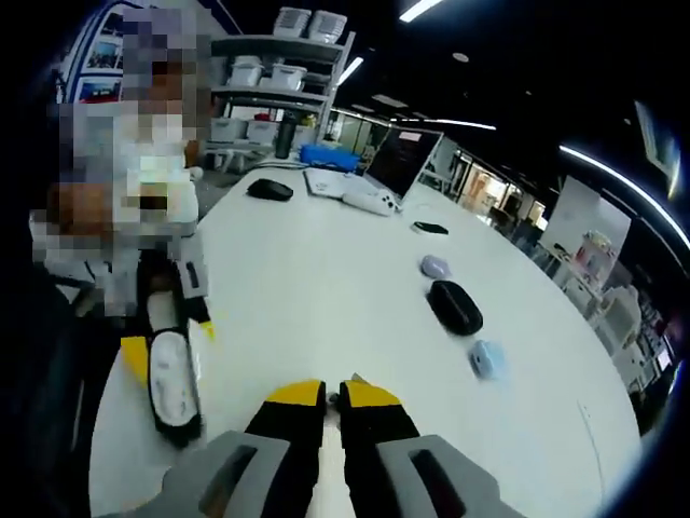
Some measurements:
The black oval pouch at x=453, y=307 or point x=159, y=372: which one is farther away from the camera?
The black oval pouch at x=453, y=307.
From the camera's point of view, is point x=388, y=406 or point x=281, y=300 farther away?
Point x=281, y=300.
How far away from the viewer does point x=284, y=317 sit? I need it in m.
0.205 meters.
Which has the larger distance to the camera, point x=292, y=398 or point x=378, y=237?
Point x=378, y=237.
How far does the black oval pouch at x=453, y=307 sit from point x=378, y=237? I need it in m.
0.206 meters.
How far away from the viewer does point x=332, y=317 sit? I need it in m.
0.220 meters.
